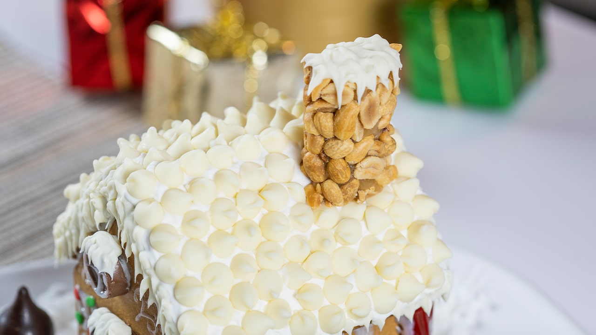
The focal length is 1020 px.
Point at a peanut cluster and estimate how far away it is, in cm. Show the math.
Pixel: (348, 142)
Opposite edges: (340, 205), (354, 83)
Apparent span = √((354 - 340)² + (205 - 83)²) = 123 px
Real span ≈ 4.7 cm
Distance from the camera = focal length · real span / apparent span = 1020 · 4.7 / 123 = 39.0 cm
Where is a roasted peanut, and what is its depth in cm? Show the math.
Pixel: (346, 120)
Opposite edges: (339, 138), (353, 101)
Apparent span = √((353 - 339)² + (138 - 101)²) = 40 px
Real span ≈ 1.5 cm
Distance from the camera = focal length · real span / apparent span = 1020 · 1.5 / 40 = 38.2 cm
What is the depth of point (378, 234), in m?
0.406
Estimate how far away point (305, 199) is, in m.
0.400
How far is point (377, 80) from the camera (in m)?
0.384
